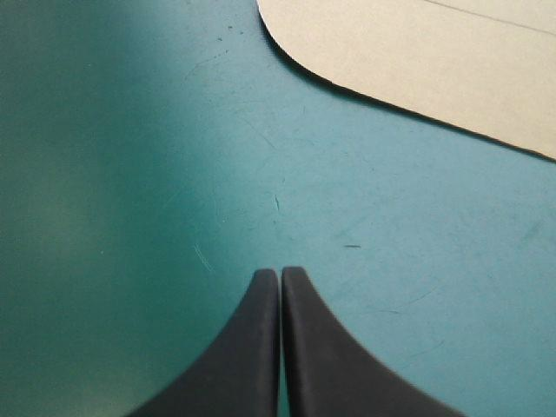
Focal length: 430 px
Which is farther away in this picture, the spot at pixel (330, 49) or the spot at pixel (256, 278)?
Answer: the spot at pixel (330, 49)
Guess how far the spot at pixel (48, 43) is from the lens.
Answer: about 0.325m
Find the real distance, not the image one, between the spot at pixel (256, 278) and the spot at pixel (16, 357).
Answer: about 0.195m
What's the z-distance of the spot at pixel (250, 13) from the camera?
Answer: about 0.326m
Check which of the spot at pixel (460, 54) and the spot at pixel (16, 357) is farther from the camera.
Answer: the spot at pixel (460, 54)
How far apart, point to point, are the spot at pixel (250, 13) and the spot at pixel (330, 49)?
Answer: about 0.069m
